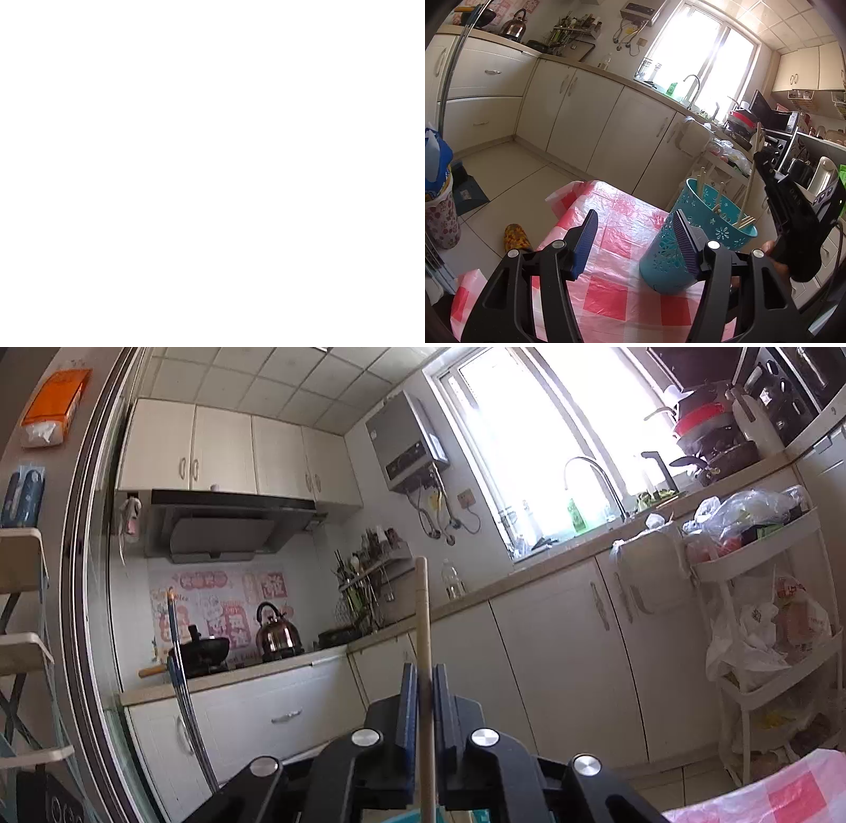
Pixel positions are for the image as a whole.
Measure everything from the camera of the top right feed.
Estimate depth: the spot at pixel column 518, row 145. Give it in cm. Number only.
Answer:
109.4
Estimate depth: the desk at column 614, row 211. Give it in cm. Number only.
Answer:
34.2
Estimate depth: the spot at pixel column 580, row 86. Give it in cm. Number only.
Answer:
93.9
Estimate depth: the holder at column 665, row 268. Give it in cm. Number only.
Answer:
18.9
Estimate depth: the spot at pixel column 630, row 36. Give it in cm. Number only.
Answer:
120.1
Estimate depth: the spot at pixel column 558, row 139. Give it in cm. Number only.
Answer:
107.9
